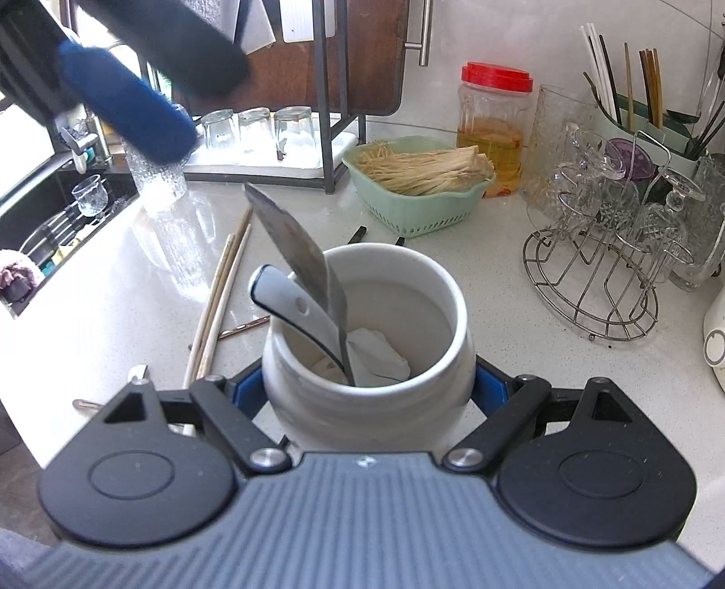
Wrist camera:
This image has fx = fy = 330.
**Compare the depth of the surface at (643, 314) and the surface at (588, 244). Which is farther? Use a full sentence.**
Comparing the surface at (588, 244) and the surface at (643, 314), the more distant object is the surface at (588, 244).

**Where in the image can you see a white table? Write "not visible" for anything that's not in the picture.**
(475, 267)

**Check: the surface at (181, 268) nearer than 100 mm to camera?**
no

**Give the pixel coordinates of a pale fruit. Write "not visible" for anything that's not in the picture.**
not visible

